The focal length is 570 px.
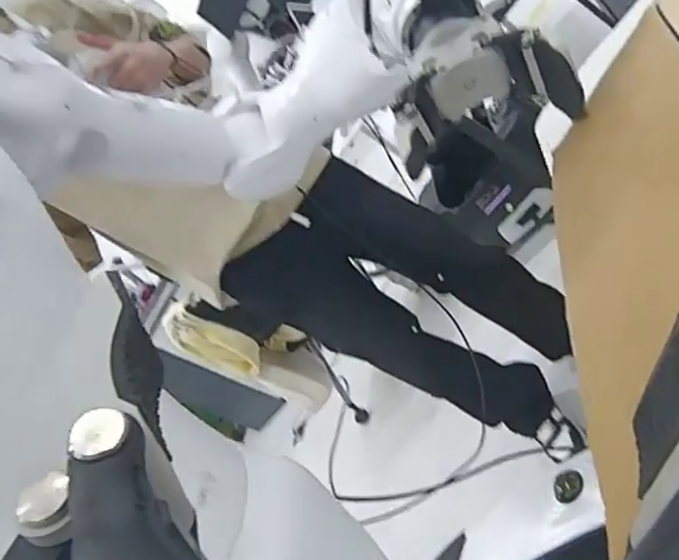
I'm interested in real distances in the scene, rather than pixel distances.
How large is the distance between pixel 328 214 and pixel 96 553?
2.734ft

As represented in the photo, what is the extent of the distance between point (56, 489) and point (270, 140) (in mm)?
544

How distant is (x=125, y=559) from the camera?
7.1 cm

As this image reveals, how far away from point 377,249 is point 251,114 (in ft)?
1.227

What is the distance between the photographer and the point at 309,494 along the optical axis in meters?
0.534

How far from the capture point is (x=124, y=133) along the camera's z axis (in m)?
0.551

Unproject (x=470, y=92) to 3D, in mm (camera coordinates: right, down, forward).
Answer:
(88, -124, 387)

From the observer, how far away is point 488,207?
1.541 m

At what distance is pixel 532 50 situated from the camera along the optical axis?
0.345 metres

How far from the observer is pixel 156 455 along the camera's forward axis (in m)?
0.088

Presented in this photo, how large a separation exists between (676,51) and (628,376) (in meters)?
0.162

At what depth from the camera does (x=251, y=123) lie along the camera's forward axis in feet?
2.008

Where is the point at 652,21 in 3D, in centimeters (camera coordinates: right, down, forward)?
(17.3, -14.0, 28.8)

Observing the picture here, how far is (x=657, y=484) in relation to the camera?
0.244 ft

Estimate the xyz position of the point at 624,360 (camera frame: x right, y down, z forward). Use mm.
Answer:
(122, 40, 238)

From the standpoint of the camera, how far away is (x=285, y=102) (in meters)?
0.584

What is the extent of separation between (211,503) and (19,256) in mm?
218
